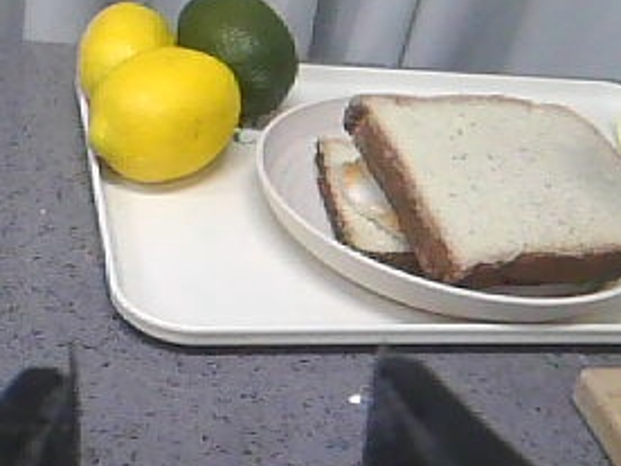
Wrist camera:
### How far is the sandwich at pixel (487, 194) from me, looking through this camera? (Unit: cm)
49.2 cm.

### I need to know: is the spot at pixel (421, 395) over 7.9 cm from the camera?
Yes.

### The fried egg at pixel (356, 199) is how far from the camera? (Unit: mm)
511 mm.

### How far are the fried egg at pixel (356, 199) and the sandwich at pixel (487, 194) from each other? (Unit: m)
0.059 m.

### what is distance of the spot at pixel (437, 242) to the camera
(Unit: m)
0.461 m.

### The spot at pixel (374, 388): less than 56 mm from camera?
No.

